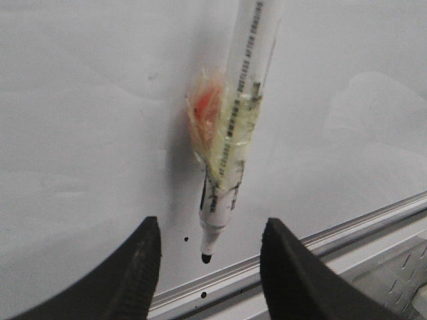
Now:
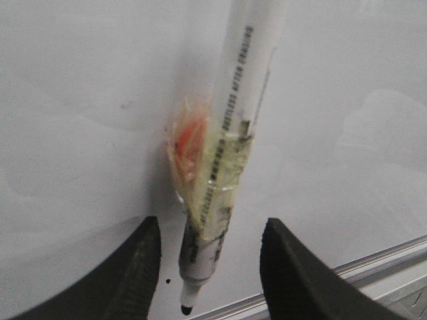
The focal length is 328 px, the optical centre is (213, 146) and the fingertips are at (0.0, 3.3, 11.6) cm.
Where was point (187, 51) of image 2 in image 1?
[203, 28]
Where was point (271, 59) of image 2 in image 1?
[277, 28]
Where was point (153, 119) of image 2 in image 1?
[175, 88]
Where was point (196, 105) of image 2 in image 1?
[212, 74]
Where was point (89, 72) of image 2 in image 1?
[122, 48]
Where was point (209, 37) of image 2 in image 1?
[222, 15]
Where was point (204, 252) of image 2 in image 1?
[223, 201]
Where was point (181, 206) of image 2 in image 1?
[200, 165]
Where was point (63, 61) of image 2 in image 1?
[100, 39]
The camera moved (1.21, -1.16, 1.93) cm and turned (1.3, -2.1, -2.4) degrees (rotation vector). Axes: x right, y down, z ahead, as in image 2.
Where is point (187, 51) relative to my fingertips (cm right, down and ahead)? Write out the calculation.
In image 1: (203, 28)
Lens distortion: small
Without the rotation = (203, 28) rotated by (-1.3, 2.1, 2.4) degrees = (220, 36)
Shift in x = 220 - 187 = 33 px
Pixels from centre = 220 - 213 = 7 px
Depth = (focal length * move right - pixels from centre * move ahead) / shift = (328 * 1.21 - 7 * 1.93) / 33 = (396.88 - 13.51) / 33 = 383.37 / 33 = 11.6 cm
Right of the camera = (x - centre x) * depth / focal length = (187 - 213) * 11.6 / 328 = -0.9 cm
Down from the camera = (y - centre y) * depth / focal length = (51 - 146) * 11.6 / 328 = -3.4 cm
Offset = (right, down, depth) - fingertips = (-0.9, -3.4, 11.6) - (0.0, 3.3, 11.6) = (-0.9, -6.7, 0.0) cm
Between the fingers? no
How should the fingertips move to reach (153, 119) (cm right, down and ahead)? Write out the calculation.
In image 1: (175, 88)
Lens distortion: small
Without the rotation = (175, 88) rotated by (-1.3, 2.1, 2.4) degrees = (190, 95)
Shift in x = 190 - 153 = 37 px
Pixels from centre = 190 - 213 = -23 px
Depth = (focal length * move right - pixels from centre * move ahead) / shift = (328 * 1.21 - (-23) * 1.93) / 37 = (396.88 - (-44.39)) / 37 = 441.27 / 37 = 11.9 cm
Right of the camera = (x - centre x) * depth / focal length = (153 - 213) * 11.9 / 328 = -2.2 cm
Down from the camera = (y - centre y) * depth / focal length = (119 - 146) * 11.9 / 328 = -1.0 cm
Offset = (right, down, depth) - fingertips = (-2.2, -1.0, 11.9) - (0.0, 3.3, 11.6) = (-2.2, -4.3, 0.3) cm
Between the fingers? no
